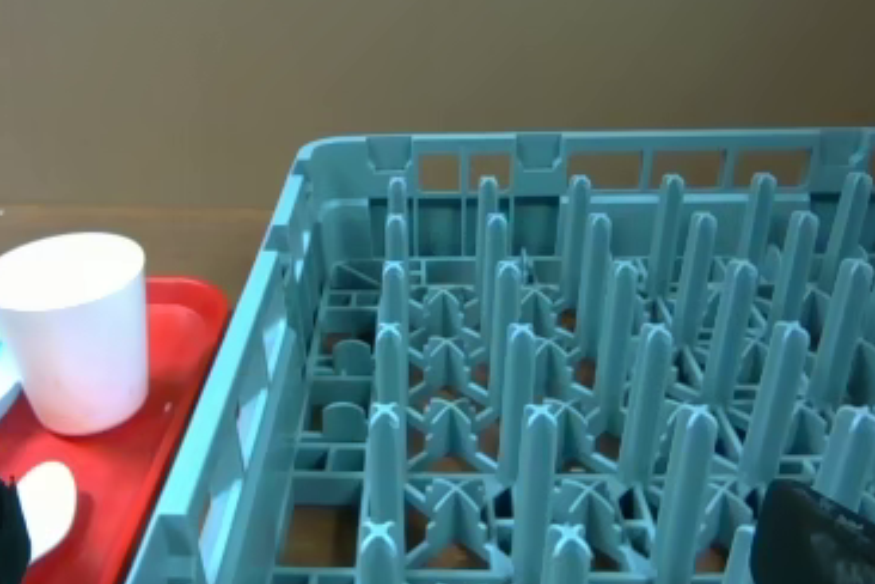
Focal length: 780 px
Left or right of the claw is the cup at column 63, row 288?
Left
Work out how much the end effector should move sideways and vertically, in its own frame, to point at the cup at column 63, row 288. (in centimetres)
Left by 15.5 cm, down by 10.9 cm
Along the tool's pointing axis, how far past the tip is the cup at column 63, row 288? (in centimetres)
25.3 cm
